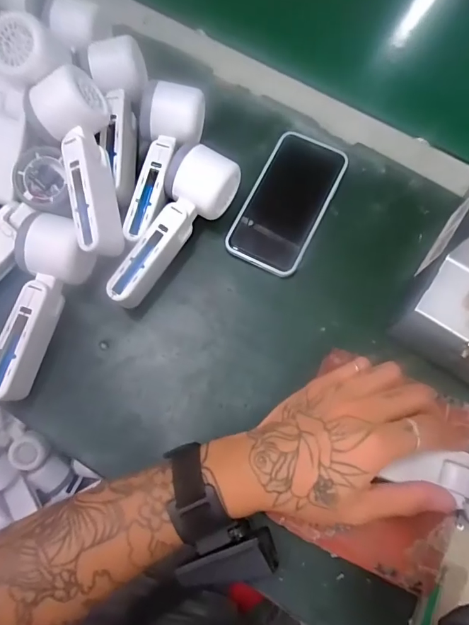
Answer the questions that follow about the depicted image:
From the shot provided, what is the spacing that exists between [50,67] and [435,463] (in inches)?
17.49

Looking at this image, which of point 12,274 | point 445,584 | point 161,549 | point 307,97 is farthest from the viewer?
point 307,97

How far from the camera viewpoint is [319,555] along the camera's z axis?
352 millimetres

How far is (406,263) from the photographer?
1.364 ft

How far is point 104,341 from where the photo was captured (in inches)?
15.92

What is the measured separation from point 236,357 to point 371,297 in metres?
0.139

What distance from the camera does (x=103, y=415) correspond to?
39.3cm

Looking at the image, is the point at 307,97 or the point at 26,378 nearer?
the point at 26,378

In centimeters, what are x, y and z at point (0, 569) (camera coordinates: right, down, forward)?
(-15.3, 16.8, 28.8)

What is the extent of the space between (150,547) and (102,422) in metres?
0.130

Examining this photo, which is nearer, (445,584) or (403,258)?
(445,584)

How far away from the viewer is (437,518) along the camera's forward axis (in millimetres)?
321

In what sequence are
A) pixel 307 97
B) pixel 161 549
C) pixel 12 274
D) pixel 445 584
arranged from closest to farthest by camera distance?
pixel 161 549 < pixel 445 584 < pixel 12 274 < pixel 307 97

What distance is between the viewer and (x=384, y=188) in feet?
1.423

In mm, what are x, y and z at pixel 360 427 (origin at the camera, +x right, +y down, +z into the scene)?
(82, 75, 286)

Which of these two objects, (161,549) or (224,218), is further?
(224,218)

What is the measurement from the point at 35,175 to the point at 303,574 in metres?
0.405

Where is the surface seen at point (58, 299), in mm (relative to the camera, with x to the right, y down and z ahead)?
(-156, -12, 389)

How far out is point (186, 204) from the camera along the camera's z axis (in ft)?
1.291

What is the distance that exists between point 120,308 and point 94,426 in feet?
0.356

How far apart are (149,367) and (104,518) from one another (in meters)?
0.136

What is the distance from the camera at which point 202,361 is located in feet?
1.300

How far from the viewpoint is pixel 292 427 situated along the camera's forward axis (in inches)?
12.12
